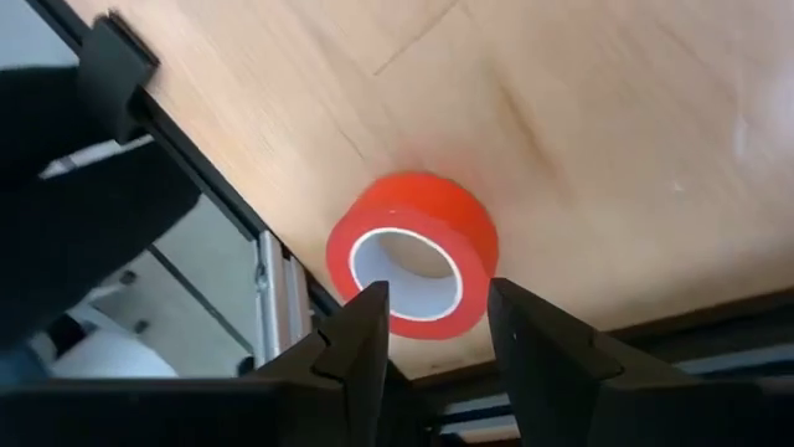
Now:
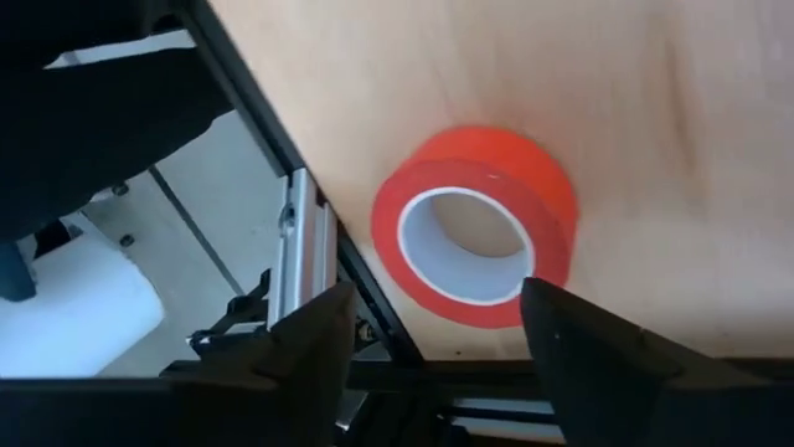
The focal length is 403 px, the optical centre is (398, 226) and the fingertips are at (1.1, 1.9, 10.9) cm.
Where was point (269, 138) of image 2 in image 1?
[234, 210]
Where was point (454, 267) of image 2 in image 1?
[408, 292]
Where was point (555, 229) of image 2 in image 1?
[471, 246]
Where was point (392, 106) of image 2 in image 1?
[323, 169]
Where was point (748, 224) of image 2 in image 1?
[613, 208]
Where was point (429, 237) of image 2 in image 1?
[380, 270]
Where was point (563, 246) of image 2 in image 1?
[484, 258]
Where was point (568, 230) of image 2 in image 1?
[487, 242]
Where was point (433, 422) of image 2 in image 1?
[422, 436]
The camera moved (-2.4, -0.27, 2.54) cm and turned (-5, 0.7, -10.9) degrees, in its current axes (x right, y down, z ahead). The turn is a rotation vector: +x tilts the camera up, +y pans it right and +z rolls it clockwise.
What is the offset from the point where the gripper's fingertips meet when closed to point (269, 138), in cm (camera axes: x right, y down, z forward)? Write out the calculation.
In image 1: (234, 210)
Lens distortion: small
Without the rotation = (234, 210) rotated by (5, -0.7, 10.9) degrees = (236, 143)
Parallax in x = 236 - 269 = -33 px
Pixels from centre = 236 - 398 = -162 px
Depth = (focal length * move right - pixels from centre * move ahead) / parallax = (403 * (-2.4) - (-162) * 2.54) / (-33) = (-967.2 - (-411.48)) / (-33) = -555.72 / (-33) = 16.8 cm
Right of the camera = (x - centre x) * depth / focal length = (269 - 398) * 16.8 / 403 = -5.4 cm
Down from the camera = (y - centre y) * depth / focal length = (138 - 226) * 16.8 / 403 = -3.7 cm
From the fingertips = (right, down, depth) - fingertips = (-5.4, -3.7, 16.8) - (1.1, 1.9, 10.9) = (-6.5, -5.6, 5.9) cm
If I closed now, would that point be between the fingertips? no
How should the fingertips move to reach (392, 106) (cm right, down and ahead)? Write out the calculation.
In image 1: (323, 169)
Lens distortion: small
Without the rotation = (323, 169) rotated by (5, -0.7, 10.9) degrees = (332, 119)
Parallax in x = 332 - 392 = -60 px
Pixels from centre = 332 - 398 = -66 px
Depth = (focal length * move right - pixels from centre * move ahead) / parallax = (403 * (-2.4) - (-66) * 2.54) / (-60) = (-967.2 - (-167.64)) / (-60) = -799.56 / (-60) = 13.3 cm
Right of the camera = (x - centre x) * depth / focal length = (392 - 398) * 13.3 / 403 = -0.2 cm
Down from the camera = (y - centre y) * depth / focal length = (106 - 226) * 13.3 / 403 = -4.0 cm
From the fingertips = (right, down, depth) - fingertips = (-0.2, -4.0, 13.3) - (1.1, 1.9, 10.9) = (-1.3, -5.9, 2.4) cm
If I closed now, would that point be between the fingertips? no
